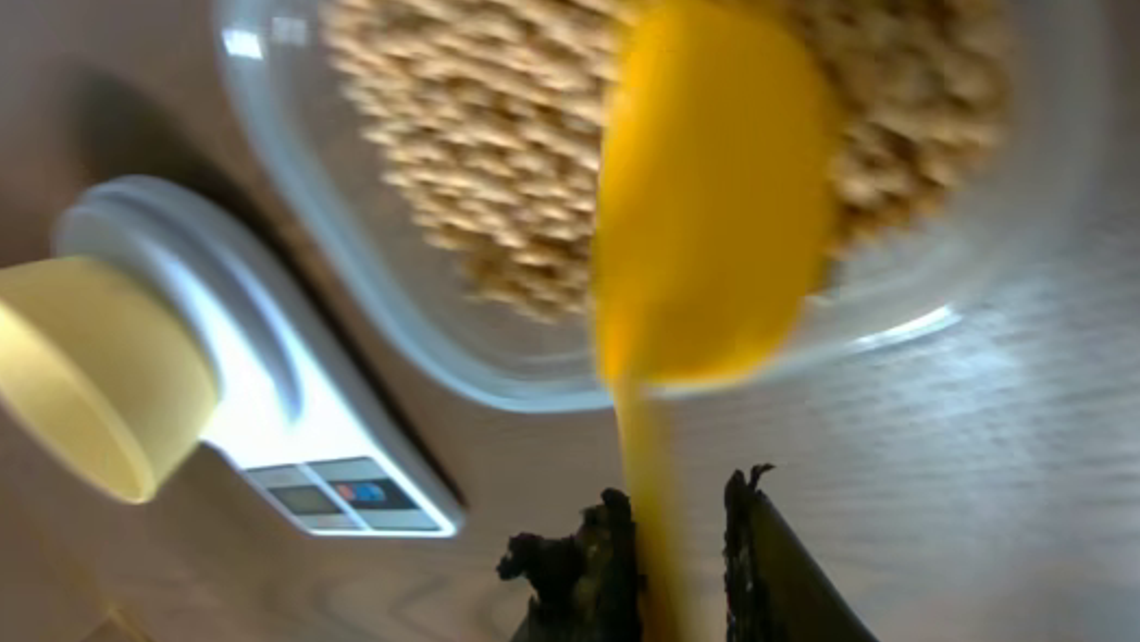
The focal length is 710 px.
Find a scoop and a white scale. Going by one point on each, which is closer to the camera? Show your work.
Scoop: pixel (697, 77), depth: about 11.9 cm
White scale: pixel (305, 434), depth: about 34.7 cm
Comparison: 11.9 < 34.7
Answer: scoop
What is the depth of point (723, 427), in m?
0.251
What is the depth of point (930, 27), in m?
0.113
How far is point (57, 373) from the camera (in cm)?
34.0
